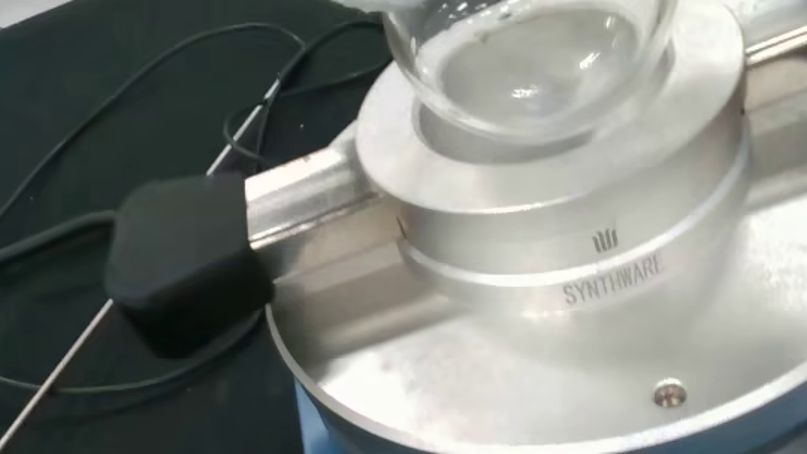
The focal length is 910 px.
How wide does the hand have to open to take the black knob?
1.2 inches.
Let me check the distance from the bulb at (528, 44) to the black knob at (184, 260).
3.2 inches.
